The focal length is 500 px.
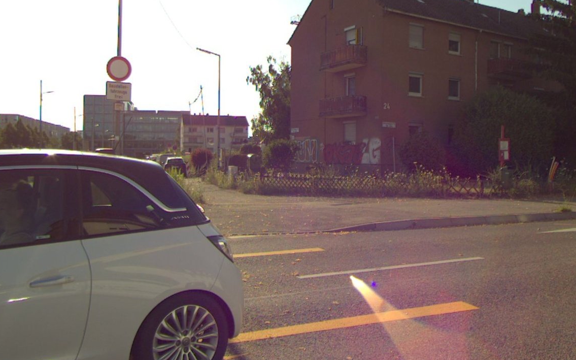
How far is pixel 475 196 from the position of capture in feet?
51.3

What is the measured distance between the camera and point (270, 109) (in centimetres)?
5353

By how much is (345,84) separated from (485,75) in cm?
928

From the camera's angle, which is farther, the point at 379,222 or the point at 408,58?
the point at 408,58

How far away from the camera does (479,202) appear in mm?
13571

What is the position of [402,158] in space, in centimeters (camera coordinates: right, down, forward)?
(584, -107, 2573)

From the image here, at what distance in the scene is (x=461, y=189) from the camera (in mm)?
17192

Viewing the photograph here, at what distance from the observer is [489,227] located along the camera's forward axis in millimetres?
10177

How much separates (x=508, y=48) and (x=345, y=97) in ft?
45.1

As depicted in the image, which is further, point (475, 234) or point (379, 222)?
point (379, 222)

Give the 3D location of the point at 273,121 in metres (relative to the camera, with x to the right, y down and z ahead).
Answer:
(-1.54, -6.27, 55.15)

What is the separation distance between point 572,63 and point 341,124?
13154mm

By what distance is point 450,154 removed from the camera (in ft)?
93.0

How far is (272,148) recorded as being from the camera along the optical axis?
28.2 metres

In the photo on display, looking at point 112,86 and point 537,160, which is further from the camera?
point 537,160

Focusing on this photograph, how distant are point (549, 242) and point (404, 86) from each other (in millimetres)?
21889

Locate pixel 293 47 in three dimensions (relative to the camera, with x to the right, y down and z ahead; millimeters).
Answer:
(425, -9052, 35062)

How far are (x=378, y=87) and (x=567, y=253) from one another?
2135 cm

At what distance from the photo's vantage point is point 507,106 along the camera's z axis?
2661cm

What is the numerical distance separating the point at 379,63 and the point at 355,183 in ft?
39.2

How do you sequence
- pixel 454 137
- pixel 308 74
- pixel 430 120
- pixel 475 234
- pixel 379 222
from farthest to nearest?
1. pixel 308 74
2. pixel 430 120
3. pixel 454 137
4. pixel 379 222
5. pixel 475 234

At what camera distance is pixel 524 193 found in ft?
56.3

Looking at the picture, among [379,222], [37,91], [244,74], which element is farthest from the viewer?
[244,74]
